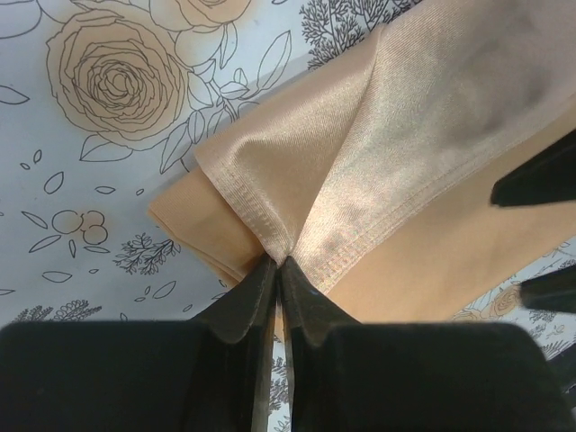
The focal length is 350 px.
How far back from the lens is pixel 157,261? Tell me briefly.
=> The distance between the lens and pixel 157,261 is 13.8 centimetres.
Need depth of pixel 550,262 from the camera. Tell me briefly.
=> From the lens, pixel 550,262 is about 22.8 centimetres away.
Seen from the camera, which is farther off, pixel 442,318 or pixel 388,110? Tell me briefly.
=> Of the pair pixel 442,318 and pixel 388,110, the one farther out is pixel 442,318.
dist pixel 209,82 to pixel 442,318? Tell me briefly.
=> The Euclidean distance from pixel 209,82 to pixel 442,318 measures 17.6 centimetres.
Estimate how far from the lens pixel 148,260 is. Tell me briefly.
=> From the lens, pixel 148,260 is about 13.6 centimetres away.
For this image, determine the depth of pixel 400,59. Tell me briefly.
=> From where the picture was taken, pixel 400,59 is about 12.6 centimetres away.
